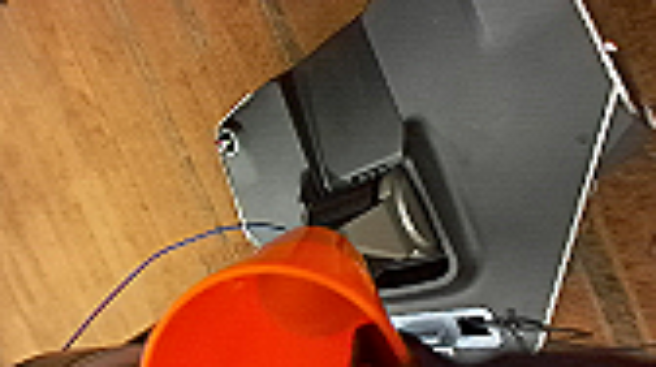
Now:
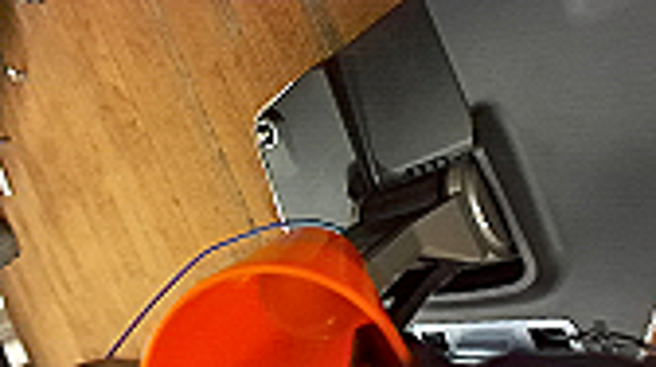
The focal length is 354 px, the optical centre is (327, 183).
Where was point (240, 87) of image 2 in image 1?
[205, 96]
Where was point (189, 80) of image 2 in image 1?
[157, 87]
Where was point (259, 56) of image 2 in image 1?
[224, 66]
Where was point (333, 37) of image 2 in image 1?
[294, 49]
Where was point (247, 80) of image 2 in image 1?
[213, 88]
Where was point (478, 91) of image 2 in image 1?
[409, 108]
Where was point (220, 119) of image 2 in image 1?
[187, 126]
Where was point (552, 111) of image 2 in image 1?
[469, 127]
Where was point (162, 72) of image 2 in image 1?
[129, 79]
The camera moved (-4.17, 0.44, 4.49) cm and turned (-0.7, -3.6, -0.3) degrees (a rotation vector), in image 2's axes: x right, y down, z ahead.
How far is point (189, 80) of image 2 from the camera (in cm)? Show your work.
Match in image 1: (157, 87)
Lens distortion: small
With the camera's turn undone = (157, 87) rotated by (0.7, 3.6, 0.3) degrees = (184, 84)
Shift in x = 184 - 189 = -5 px, too small to triangulate
Estimated depth ≈ 123.7 cm
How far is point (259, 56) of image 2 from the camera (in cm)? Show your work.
Match in image 1: (224, 66)
Lens distortion: small
With the camera's turn undone = (224, 66) rotated by (0.7, 3.6, 0.3) degrees = (248, 63)
Shift in x = 248 - 259 = -11 px
Pixels from centre = 248 - 327 = -79 px
Depth = (focal length * move right - pixels from centre * move ahead) / shift = (354 * (-4.17) - (-79) * 4.49) / (-11) = (-1476.18 - (-354.71)) / (-11) = -1121.47 / (-11) = 102.0 cm
